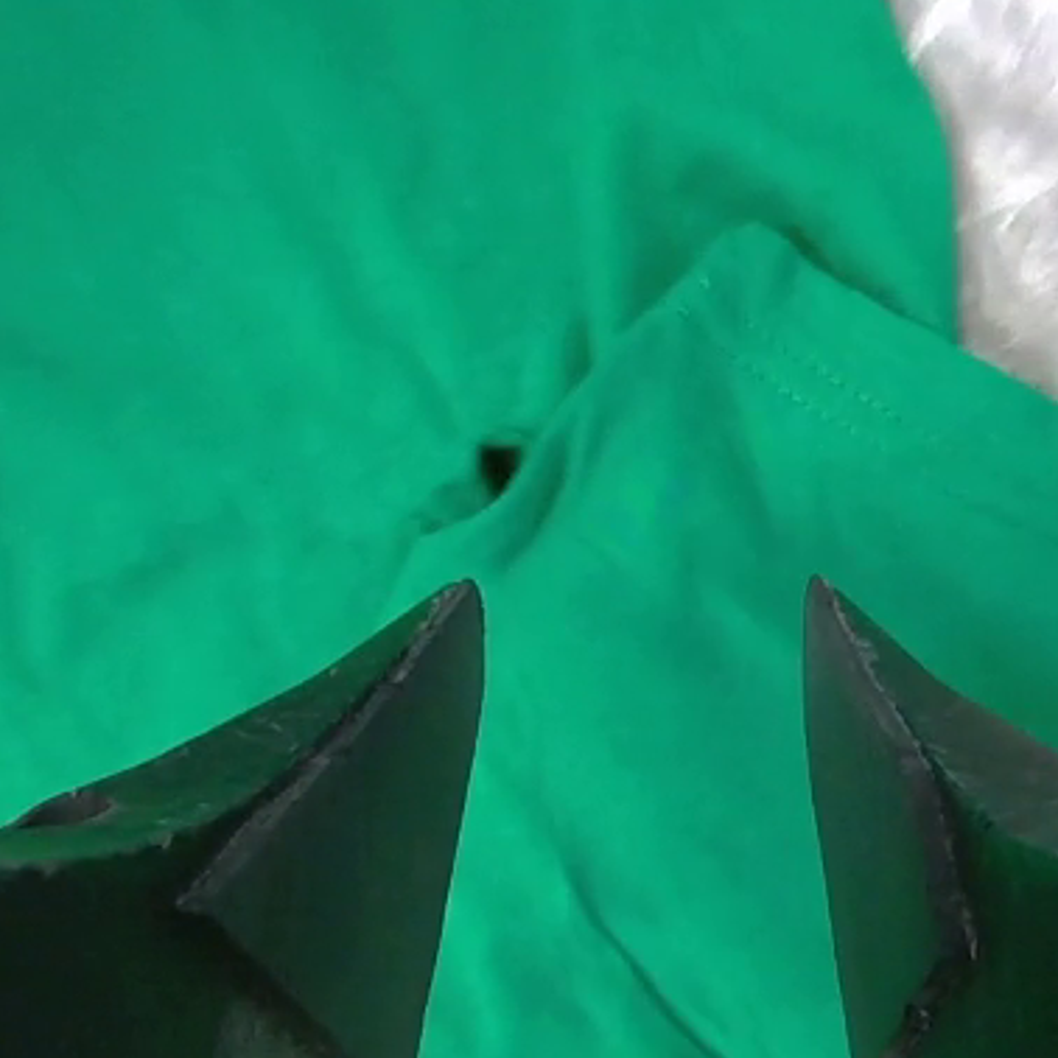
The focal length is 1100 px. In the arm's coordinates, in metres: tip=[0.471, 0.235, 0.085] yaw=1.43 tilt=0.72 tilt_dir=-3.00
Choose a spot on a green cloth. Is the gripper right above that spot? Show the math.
Green cloth: at (236, 169)
Spot straight below the gripper: (728, 512)
Gap right in the image ≈ -0.103 m
Gap up in the image ≈ 0.065 m
Image right, in the arm's axes = (cos(yaw), sin(yaw)) = (cos(1.43), sin(1.43)) = (0.140, 0.990)
Image up, in the arm's axes = (-sin(yaw), cos(yaw)) = (-0.990, 0.140)
Move = gap right × image right + gap up × image up = -0.103 × (0.140, 0.990) + 0.065 × (-0.990, 0.140) = (-0.079, -0.093) m
New position = tip + move = (0.471, 0.235) + (-0.079, -0.093) = (0.392, 0.142) m
Length of the move = √((-0.079)² + (-0.093)²) = 0.122 m
Lined up (within 0.02 m)? 0.122 ≥ 0.02, so no
